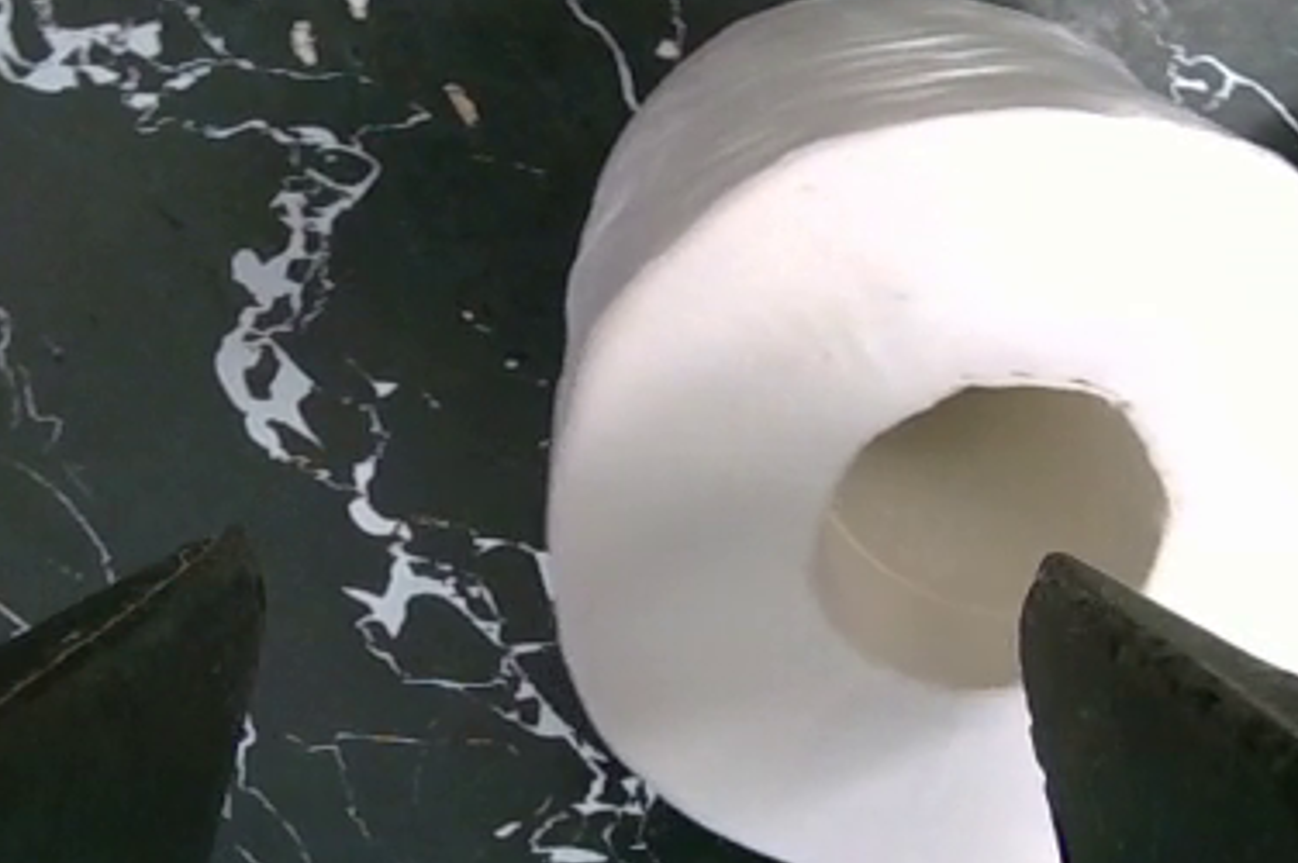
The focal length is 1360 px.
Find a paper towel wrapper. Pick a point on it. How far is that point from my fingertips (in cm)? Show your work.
Where the fingertips would meet: at (631, 574), depth ≈ 14.9 cm
Paper towel wrapper: at (899, 205), depth ≈ 14.1 cm
Forward = object depth - fingertip depth = 14.1 - 14.9 = -0.8 cm
Right of the fingertips ≈ 2.8 cm
Down from the fingertips ≈ -3.9 cm
Total distance = sqrt(forward^2 + right^2 + down^2) = sqrt((-0.8)^2 + 2.8^2 + (-3.9)^2) = 4.9 cm
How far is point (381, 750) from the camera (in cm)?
29.3
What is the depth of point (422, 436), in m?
0.263
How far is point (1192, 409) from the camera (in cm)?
15.1
